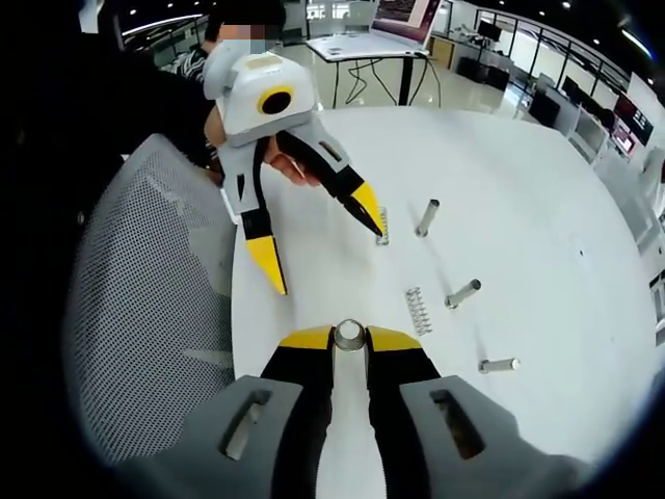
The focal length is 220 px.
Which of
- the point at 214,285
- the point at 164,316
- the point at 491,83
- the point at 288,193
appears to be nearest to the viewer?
the point at 164,316

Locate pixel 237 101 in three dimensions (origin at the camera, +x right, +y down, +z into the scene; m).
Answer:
(-0.065, -0.088, 0.109)

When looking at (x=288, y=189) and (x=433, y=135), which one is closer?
(x=288, y=189)

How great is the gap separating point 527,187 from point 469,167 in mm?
165

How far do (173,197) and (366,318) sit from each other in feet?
0.860

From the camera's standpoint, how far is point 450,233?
0.909 ft

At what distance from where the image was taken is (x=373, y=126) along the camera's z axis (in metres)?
0.432

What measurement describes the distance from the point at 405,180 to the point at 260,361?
324mm

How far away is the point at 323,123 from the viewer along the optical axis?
1.449 feet

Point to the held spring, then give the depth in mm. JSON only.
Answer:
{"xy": [350, 336], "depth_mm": 119}

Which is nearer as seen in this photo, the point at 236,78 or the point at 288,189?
the point at 236,78

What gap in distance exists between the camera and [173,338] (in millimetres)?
161

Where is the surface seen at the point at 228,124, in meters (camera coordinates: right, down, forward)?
(-0.079, -0.081, 0.124)

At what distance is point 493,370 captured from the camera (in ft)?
0.522

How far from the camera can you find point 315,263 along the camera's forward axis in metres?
0.256

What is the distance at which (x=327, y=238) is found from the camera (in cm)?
27.5

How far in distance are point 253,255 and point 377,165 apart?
10.74 inches

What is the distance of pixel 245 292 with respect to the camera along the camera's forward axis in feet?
0.772
